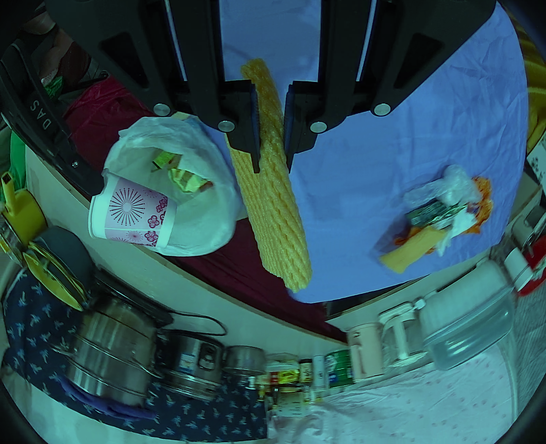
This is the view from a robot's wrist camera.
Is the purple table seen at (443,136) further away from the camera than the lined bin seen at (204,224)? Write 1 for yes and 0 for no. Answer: 0
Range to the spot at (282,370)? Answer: 82.4cm
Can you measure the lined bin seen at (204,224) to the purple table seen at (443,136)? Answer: 47.4cm
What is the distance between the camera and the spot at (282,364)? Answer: 77.0cm
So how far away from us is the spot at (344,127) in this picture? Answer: 24.6cm
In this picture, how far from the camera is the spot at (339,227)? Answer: 36.3cm
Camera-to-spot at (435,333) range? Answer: 46.5cm
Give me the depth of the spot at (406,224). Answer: 34.7cm
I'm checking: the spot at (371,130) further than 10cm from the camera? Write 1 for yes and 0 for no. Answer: 1
